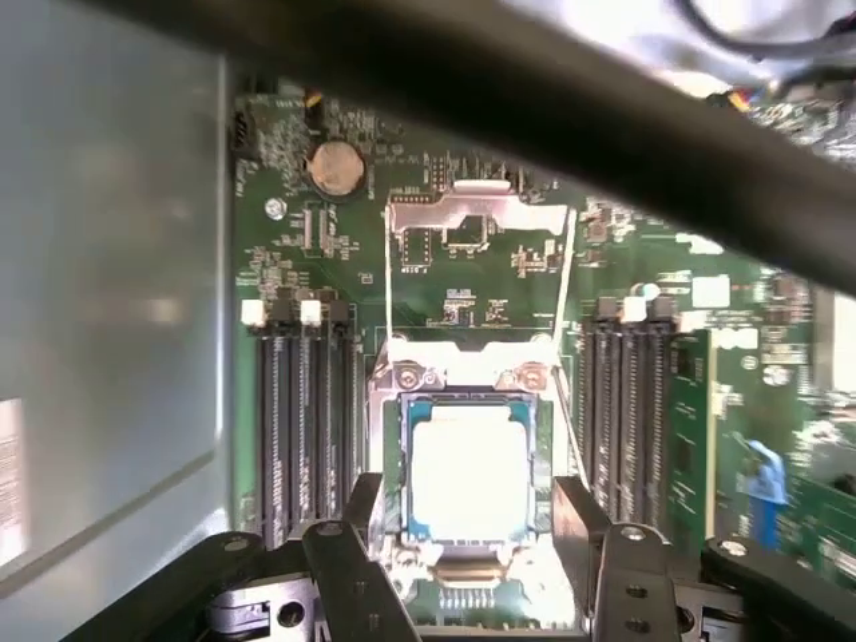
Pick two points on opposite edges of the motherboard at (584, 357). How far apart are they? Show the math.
Physical size ≈ 22.4 cm
Opposite edges: (236, 357), (813, 357)
Size in the image = 813 − 236 = 577 px
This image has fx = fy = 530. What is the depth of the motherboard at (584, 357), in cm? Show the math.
Depth = focal length × physical size ÷ size in the image = 530 × 22.4 ÷ 577 = 20.6 cm
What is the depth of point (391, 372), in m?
0.199
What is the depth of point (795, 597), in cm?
8.3
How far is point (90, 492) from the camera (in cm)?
12.0
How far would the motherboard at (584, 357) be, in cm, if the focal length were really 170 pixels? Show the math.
Depth = focal length × physical size ÷ size in the image = 170 × 22.4 ÷ 577 = 6.6 cm
